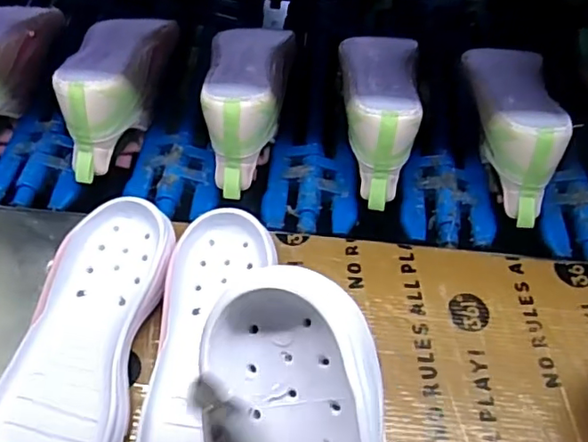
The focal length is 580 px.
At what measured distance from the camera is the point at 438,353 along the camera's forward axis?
18.09 inches

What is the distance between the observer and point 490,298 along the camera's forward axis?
19.13 inches

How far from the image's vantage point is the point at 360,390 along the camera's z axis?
0.248m

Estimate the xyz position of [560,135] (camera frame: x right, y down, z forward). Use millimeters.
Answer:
(233, -75, 508)

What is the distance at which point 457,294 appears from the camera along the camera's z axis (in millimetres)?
488

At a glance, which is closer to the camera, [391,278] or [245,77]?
[391,278]

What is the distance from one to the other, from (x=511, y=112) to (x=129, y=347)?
1.272 feet

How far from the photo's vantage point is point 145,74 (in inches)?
23.33

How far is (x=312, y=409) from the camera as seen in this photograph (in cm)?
27.3

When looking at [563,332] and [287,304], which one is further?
[563,332]

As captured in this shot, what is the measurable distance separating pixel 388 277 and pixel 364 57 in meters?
0.247

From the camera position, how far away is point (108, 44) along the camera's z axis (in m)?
0.600

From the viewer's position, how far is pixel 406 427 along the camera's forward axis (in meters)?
0.428

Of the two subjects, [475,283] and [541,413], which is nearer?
[541,413]

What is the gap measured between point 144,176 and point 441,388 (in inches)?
13.77

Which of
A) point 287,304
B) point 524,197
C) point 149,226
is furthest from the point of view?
point 524,197

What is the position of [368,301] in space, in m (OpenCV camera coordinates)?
(0.062, 0.067, 0.482)

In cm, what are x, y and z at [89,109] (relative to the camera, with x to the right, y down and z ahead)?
(-18.5, -10.1, 52.7)

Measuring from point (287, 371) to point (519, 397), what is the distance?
0.245 meters

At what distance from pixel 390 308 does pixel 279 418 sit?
22.0cm

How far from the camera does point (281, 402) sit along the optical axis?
27.8 centimetres

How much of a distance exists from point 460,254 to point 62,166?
15.97 inches

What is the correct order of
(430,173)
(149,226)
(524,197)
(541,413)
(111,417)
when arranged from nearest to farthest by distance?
(111,417)
(541,413)
(149,226)
(524,197)
(430,173)
